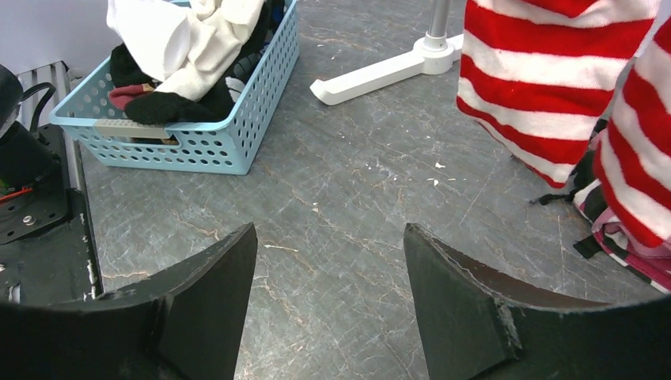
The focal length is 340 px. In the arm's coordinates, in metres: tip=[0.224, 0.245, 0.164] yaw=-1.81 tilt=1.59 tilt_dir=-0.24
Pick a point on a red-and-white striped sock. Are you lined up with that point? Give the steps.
Red-and-white striped sock: pixel (551, 47)
Where the gripper would land, going straight down: (347, 341)
Error right in the picture ≈ 0.116 m
Error up in the picture ≈ 0.085 m
Picture right, in the arm's axes = (cos(yaw), sin(yaw)) = (cos(-1.81), sin(-1.81)) = (-0.237, -0.972)
Picture up, in the arm's axes = (-sin(yaw), cos(yaw)) = (0.972, -0.237)
Move = error right × picture right + error up × picture up = 0.116 × (-0.237, -0.972) + 0.085 × (0.972, -0.237) = (0.055, -0.133) m
New position = tip + move = (0.224, 0.245) + (0.055, -0.133) = (0.279, 0.112) m
Length of the move = √(0.055² + (-0.133)²) = 0.144 m
Lined up (within 0.02 m)? 0.144 ≥ 0.02, so no
